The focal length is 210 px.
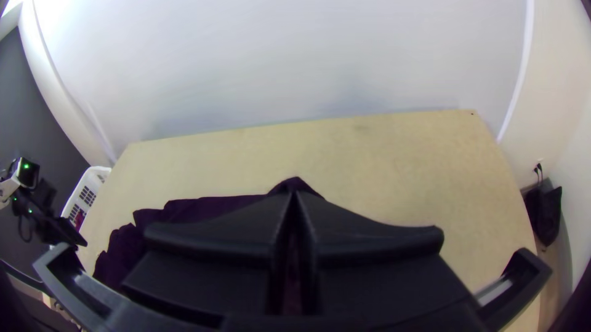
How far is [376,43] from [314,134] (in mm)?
255

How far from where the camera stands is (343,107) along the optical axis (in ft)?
1.81

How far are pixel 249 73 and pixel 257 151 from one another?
8.23 inches

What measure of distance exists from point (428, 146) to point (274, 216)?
392mm

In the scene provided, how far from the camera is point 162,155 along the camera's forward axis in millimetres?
565

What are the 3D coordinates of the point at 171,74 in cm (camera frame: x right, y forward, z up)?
(-38.1, 54.4, 20.3)

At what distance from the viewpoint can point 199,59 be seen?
503 millimetres

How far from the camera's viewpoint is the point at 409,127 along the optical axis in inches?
15.84

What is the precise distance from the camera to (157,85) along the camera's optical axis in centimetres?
57.6

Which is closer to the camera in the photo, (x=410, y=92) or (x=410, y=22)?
(x=410, y=22)

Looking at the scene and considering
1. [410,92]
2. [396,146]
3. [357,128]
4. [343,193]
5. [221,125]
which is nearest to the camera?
[343,193]

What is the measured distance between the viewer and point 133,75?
21.43 inches

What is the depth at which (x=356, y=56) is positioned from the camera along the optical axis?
0.45 m

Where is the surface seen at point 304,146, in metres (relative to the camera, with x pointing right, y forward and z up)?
(0.017, 0.441, -0.012)

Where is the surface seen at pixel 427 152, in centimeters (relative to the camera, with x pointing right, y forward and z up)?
(24.9, 34.5, -2.2)

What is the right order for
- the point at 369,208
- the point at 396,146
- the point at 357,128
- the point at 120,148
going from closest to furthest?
the point at 369,208, the point at 396,146, the point at 357,128, the point at 120,148

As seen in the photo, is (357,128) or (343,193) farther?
(357,128)

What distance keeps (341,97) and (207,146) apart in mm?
376

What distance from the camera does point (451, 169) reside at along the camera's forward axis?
0.992ft

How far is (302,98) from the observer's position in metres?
0.55

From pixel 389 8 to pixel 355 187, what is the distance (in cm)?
37.8

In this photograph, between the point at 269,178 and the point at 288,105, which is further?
the point at 288,105

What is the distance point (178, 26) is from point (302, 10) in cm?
32.6
